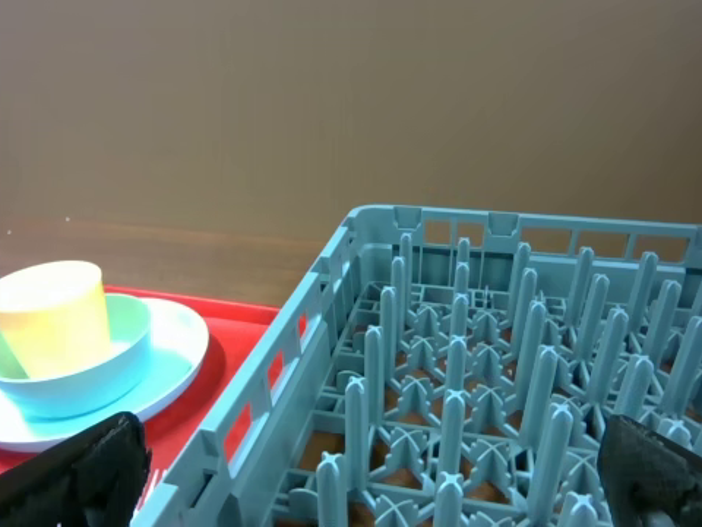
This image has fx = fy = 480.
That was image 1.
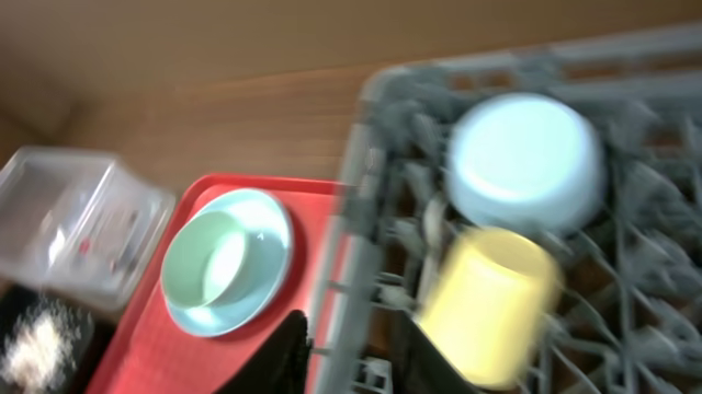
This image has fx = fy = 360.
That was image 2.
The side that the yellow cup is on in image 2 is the right.
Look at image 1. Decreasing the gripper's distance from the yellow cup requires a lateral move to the left.
